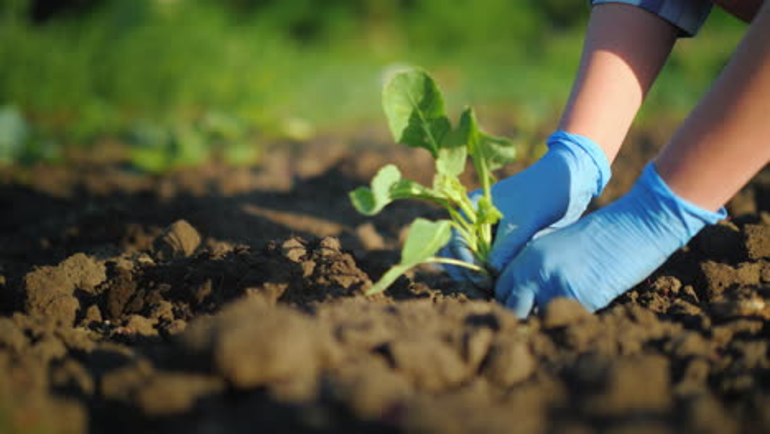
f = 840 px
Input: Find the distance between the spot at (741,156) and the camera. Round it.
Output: Around 57 centimetres.
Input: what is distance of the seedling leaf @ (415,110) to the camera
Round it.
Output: Around 62 centimetres.
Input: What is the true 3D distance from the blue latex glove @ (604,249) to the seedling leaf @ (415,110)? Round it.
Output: Around 17 centimetres.
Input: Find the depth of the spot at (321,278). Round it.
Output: Around 64 centimetres.
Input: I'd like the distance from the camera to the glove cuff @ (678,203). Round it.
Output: Around 59 centimetres.
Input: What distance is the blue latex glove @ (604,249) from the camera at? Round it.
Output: Around 62 centimetres.
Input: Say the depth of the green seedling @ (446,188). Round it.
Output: Around 63 centimetres.
